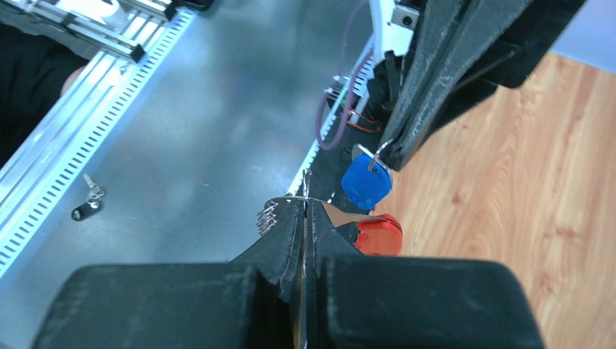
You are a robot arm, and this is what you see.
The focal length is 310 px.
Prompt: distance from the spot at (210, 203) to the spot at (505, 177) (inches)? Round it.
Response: 19

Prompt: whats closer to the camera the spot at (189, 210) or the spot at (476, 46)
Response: spot at (476, 46)

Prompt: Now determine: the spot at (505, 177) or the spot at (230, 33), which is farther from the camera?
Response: spot at (230, 33)

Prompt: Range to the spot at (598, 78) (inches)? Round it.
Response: 22

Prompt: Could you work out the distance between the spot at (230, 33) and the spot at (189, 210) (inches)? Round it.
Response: 14

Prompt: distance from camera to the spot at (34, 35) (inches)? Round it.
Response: 27

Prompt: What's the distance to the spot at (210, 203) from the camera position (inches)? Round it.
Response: 20

